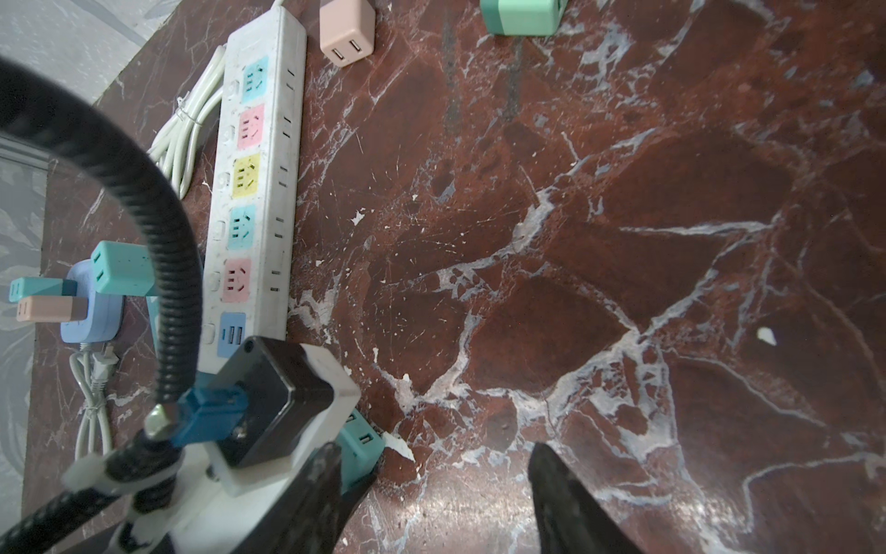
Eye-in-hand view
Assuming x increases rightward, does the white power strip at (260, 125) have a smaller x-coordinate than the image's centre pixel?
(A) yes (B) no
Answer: (A)
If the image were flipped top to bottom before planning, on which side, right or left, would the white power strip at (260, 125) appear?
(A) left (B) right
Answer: (A)
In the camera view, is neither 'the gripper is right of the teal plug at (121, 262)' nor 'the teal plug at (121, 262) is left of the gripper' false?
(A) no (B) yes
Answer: (B)
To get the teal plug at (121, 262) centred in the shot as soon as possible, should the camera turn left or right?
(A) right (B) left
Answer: (B)
